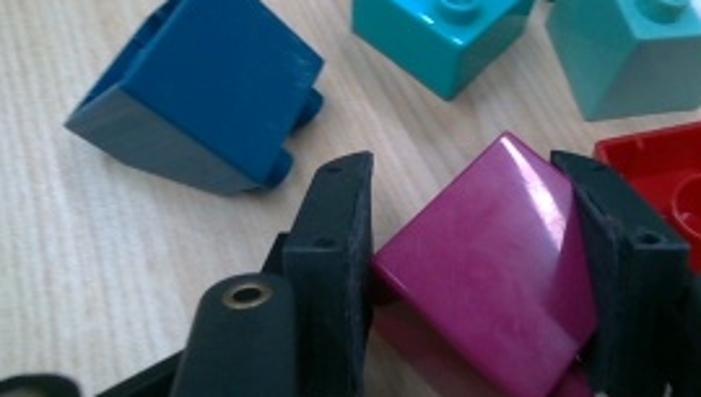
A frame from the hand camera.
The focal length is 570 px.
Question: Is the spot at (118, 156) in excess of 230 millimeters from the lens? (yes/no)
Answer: No

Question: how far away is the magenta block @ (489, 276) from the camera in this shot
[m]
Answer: About 0.077 meters

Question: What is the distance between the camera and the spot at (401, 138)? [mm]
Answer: About 124 millimeters

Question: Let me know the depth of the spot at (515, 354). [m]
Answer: About 0.072 meters

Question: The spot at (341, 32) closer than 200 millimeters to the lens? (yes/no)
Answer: Yes

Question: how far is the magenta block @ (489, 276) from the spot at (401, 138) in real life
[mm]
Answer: About 53 millimeters

